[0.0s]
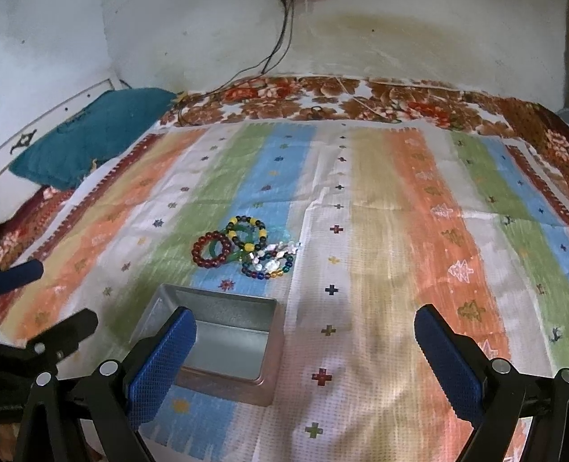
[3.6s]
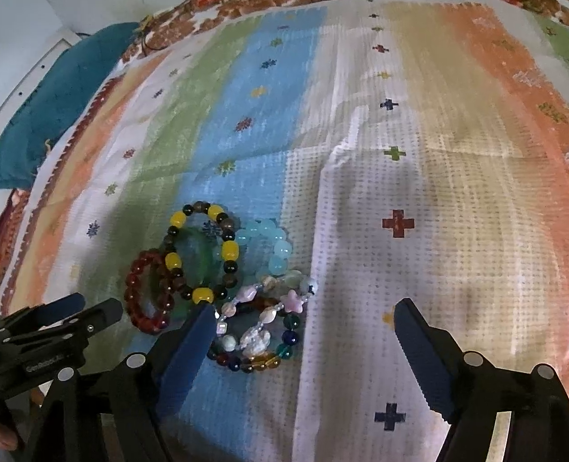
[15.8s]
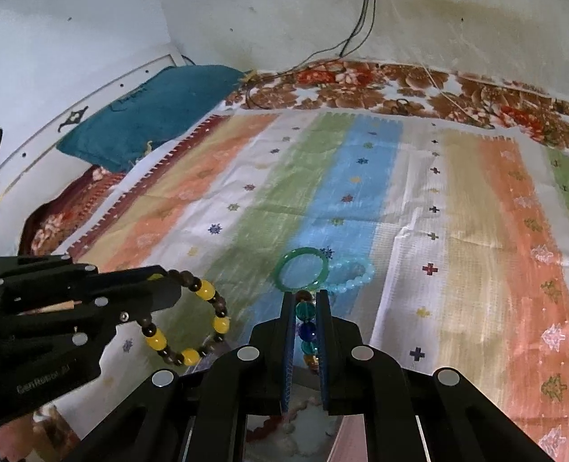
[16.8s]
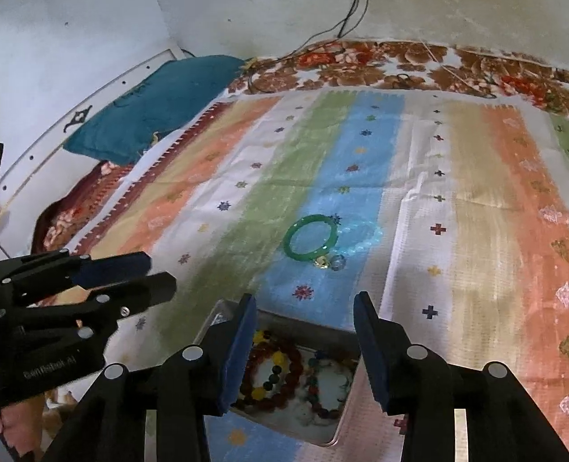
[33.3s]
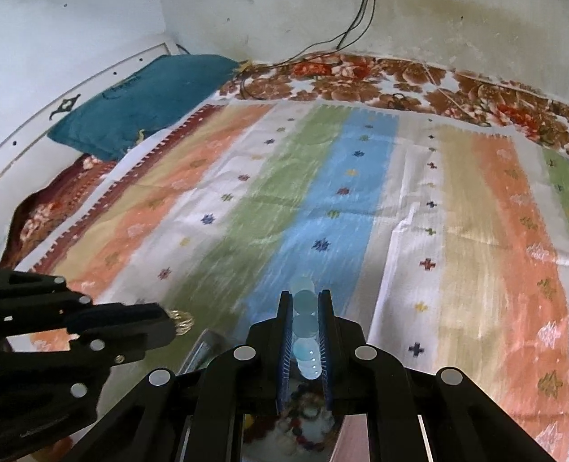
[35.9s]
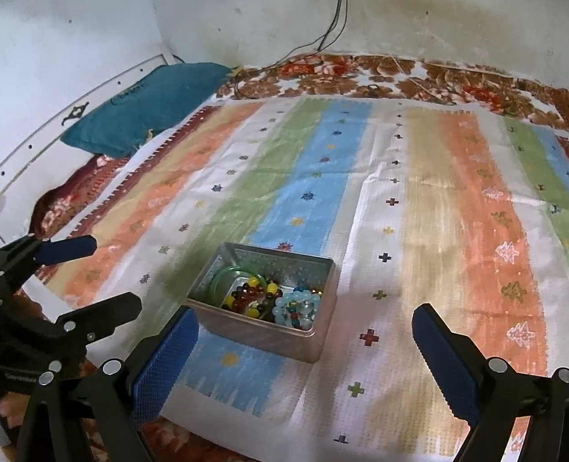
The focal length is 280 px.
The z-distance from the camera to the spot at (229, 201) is 49 cm.
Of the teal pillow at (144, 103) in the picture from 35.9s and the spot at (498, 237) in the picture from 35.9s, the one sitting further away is the teal pillow at (144, 103) in the picture from 35.9s.
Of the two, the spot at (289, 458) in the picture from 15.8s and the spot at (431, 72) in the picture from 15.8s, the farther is the spot at (431, 72) in the picture from 15.8s.
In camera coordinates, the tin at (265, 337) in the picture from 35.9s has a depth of 26 cm.
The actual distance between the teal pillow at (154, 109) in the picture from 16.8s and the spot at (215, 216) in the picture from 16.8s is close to 56 cm.
